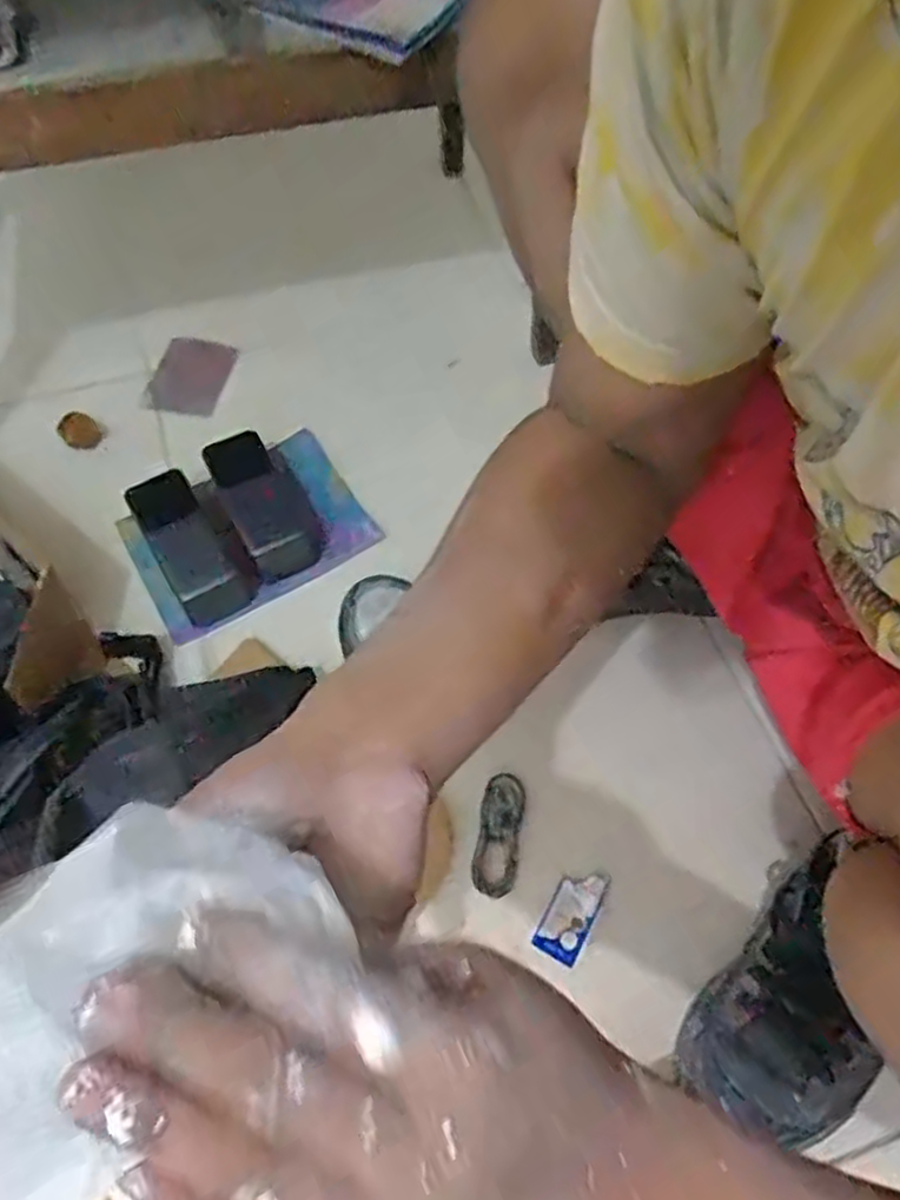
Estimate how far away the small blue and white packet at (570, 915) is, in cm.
59.0
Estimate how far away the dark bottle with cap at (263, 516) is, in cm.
73.6
